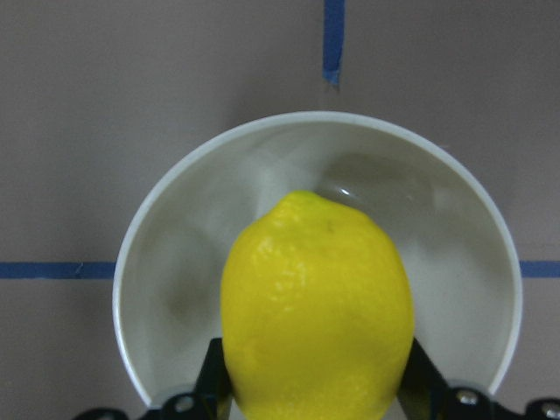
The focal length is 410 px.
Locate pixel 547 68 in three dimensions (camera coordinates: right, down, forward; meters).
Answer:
(0.129, -0.069, 0.195)

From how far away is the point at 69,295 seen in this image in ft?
0.756

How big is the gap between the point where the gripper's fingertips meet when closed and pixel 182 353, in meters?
0.064

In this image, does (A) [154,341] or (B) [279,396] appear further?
(A) [154,341]

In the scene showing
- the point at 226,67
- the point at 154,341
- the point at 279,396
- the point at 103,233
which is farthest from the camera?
the point at 103,233

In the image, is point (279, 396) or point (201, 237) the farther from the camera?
point (201, 237)

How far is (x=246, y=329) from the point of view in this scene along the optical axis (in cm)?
12.9

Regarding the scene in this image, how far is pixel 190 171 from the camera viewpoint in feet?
0.565

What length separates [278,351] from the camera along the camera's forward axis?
0.416ft

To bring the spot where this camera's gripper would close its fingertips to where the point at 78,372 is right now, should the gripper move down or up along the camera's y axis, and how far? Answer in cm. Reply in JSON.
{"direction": "down", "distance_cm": 3.8}

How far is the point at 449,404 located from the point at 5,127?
0.234 m

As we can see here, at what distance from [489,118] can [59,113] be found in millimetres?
218

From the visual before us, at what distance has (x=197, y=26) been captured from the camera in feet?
0.643

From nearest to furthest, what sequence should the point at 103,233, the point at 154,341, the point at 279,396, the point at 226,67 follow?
the point at 279,396 → the point at 154,341 → the point at 226,67 → the point at 103,233

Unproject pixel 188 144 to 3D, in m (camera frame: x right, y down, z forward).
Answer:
(-0.048, -0.034, 0.209)

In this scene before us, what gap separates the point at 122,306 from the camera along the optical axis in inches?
6.17

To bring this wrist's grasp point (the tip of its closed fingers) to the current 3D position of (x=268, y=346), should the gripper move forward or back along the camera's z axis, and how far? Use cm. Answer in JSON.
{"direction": "back", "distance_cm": 3.3}

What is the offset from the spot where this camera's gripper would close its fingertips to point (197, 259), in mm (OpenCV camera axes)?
(-52, -35, 33)

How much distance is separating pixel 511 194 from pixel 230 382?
0.552 ft

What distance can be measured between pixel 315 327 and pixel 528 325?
0.166m

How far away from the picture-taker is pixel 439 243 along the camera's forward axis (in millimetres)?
193

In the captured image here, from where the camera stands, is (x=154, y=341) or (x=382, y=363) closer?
(x=382, y=363)

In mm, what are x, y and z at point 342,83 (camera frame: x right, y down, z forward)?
(30, -63, 200)

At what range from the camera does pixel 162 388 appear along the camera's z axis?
0.565ft

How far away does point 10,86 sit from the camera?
20.5 cm

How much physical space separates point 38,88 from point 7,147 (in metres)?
0.036

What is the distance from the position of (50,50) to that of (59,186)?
2.71 inches
